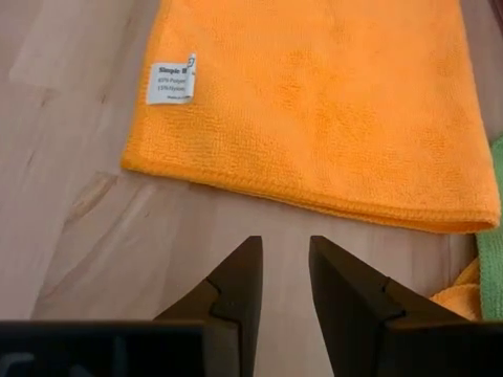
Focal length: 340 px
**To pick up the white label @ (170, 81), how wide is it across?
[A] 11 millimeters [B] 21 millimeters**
B

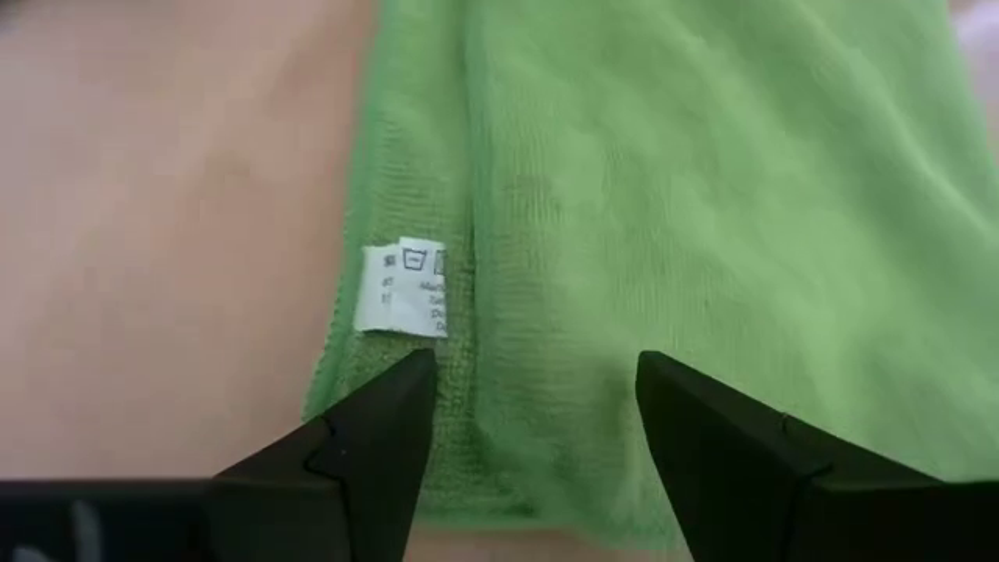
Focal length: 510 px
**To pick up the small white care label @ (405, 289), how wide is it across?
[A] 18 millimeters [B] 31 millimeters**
A

